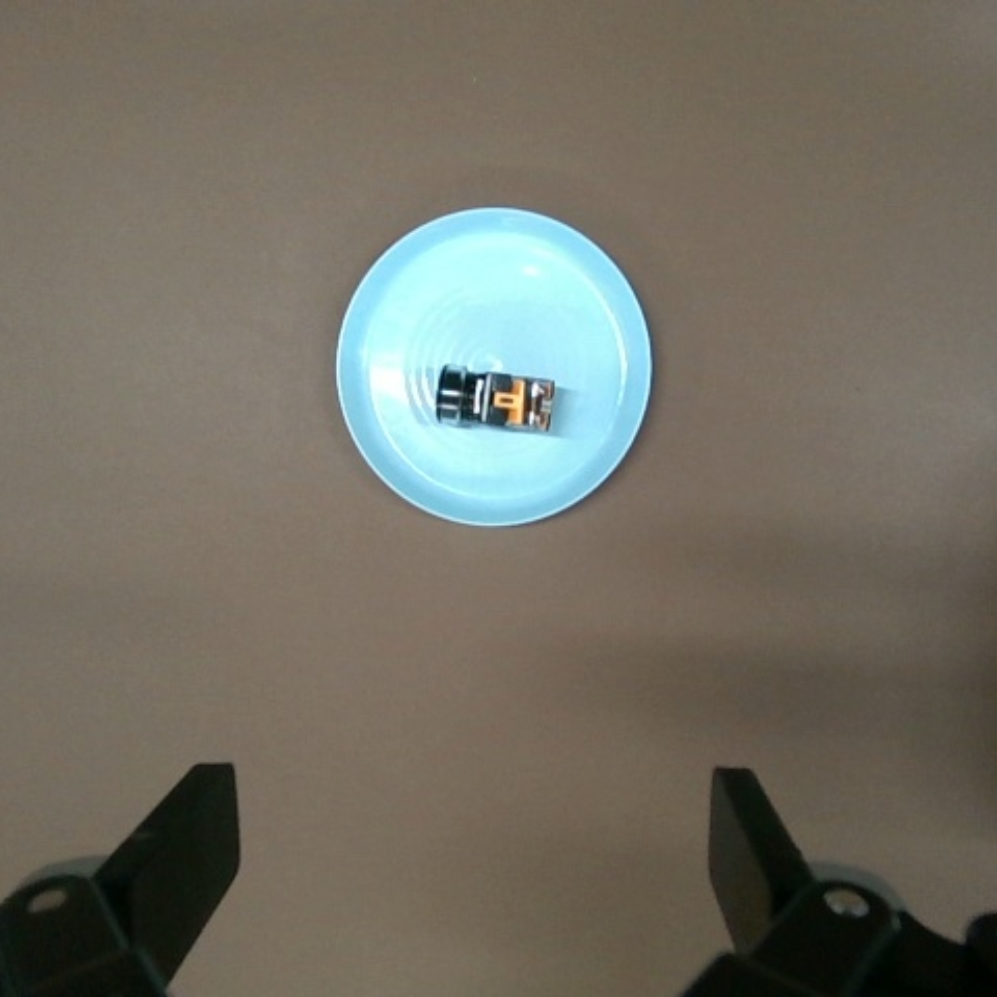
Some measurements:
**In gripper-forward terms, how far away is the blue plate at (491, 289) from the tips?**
~33.4 cm

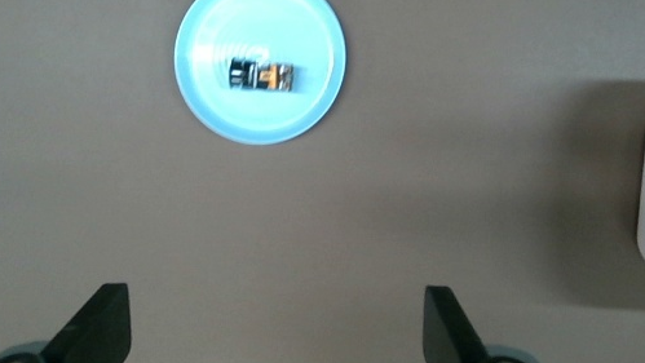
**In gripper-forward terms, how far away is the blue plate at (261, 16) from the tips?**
~40.2 cm

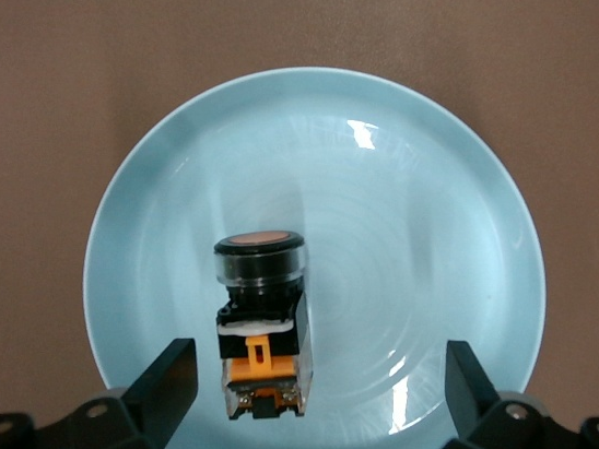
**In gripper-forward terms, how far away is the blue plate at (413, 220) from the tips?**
~2.0 cm

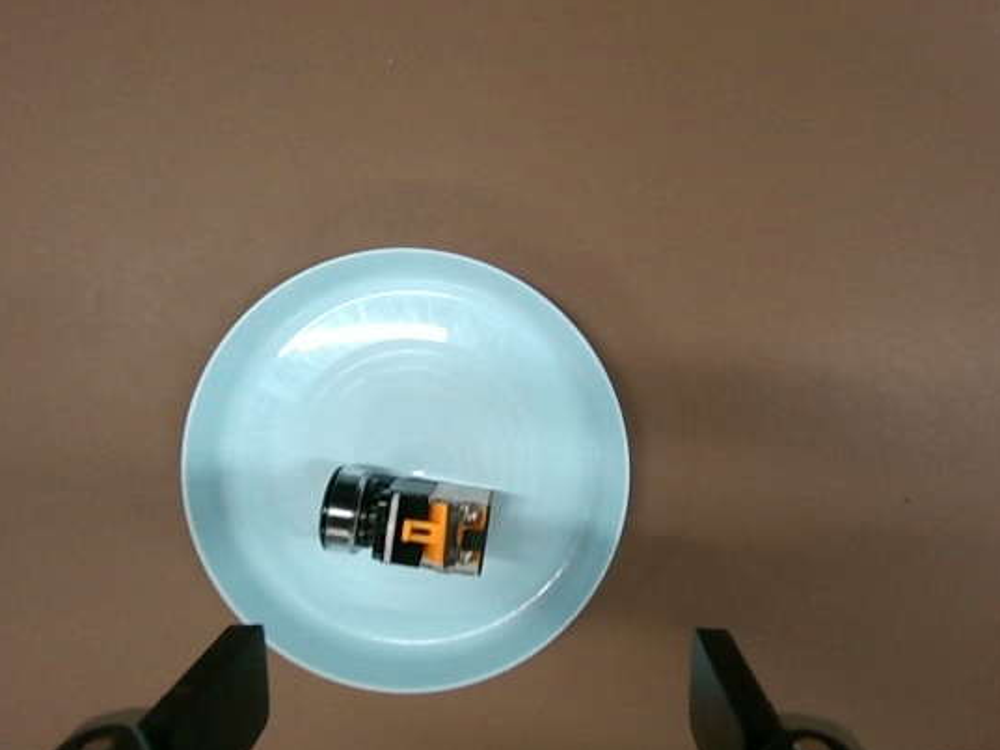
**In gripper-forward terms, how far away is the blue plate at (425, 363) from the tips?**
~15.1 cm

